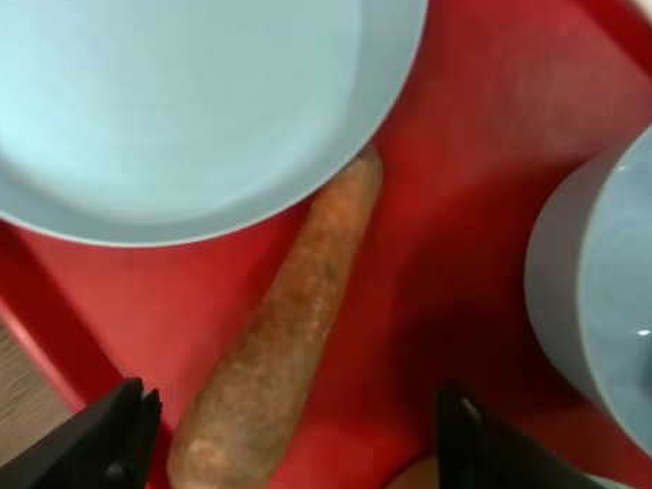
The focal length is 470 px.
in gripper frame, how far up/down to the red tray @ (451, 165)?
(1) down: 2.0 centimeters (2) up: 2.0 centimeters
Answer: (2)
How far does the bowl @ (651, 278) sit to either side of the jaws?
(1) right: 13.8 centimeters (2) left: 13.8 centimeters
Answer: (1)
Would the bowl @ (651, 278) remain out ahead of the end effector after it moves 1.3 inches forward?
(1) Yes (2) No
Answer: (1)
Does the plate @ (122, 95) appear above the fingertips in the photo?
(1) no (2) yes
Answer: (2)
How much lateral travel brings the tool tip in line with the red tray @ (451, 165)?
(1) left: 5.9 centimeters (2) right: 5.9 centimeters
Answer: (2)
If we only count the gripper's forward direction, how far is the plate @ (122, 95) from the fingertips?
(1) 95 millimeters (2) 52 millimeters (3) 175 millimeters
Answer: (1)
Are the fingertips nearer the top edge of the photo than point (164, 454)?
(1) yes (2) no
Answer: (1)
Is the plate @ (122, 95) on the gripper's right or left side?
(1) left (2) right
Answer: (1)
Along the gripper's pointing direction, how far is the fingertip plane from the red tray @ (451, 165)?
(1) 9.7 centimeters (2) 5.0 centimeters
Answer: (1)
